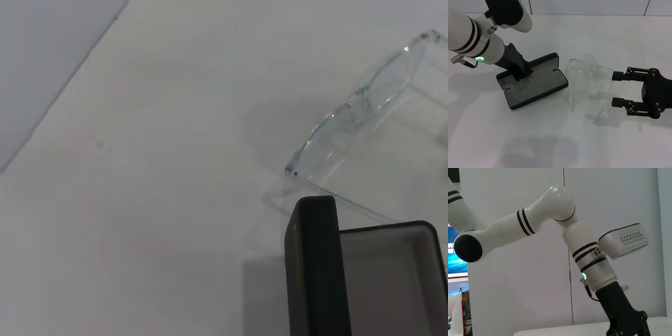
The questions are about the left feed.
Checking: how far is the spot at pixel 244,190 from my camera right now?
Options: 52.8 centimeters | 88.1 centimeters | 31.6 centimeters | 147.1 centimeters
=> 31.6 centimeters
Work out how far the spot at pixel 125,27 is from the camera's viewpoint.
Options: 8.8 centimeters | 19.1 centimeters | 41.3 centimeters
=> 41.3 centimeters
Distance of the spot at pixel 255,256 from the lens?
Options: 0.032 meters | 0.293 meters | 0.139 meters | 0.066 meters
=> 0.293 meters
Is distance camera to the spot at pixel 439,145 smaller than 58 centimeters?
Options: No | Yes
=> Yes
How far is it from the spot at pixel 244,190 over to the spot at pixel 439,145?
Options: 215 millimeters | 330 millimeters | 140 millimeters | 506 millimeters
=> 140 millimeters
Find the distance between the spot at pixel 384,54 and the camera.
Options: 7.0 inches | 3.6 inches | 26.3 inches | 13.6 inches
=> 13.6 inches
